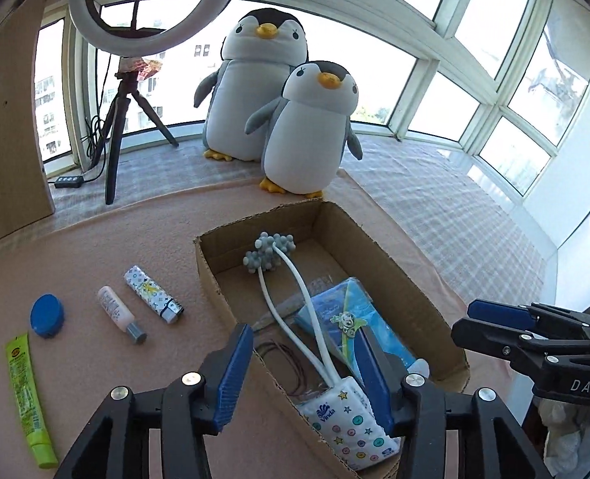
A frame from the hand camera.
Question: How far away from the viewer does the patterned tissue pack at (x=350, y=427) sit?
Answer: Maybe 147 mm.

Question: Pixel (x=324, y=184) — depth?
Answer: I'd estimate 396 mm.

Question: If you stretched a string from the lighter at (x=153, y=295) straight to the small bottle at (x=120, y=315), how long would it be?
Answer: 43 mm or so.

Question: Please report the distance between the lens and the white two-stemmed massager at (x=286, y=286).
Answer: 278 mm, roughly.

